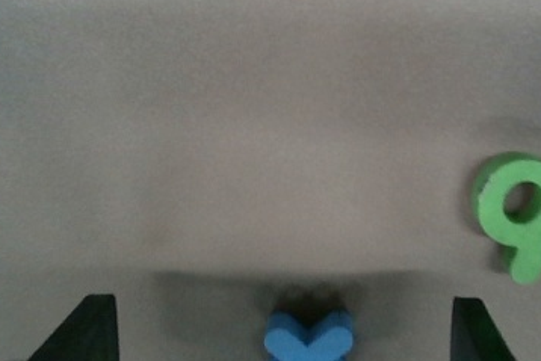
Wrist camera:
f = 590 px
[request] If the robot picked up the small green letter at (529, 233), which horizontal direction would it need to carry it to reach the blue x-shaped letter at (307, 357)?
[reply] left
[request] In the camera image, is the small green letter at (529, 233) up or down from the blue x-shaped letter at (307, 357)?
[reply] up
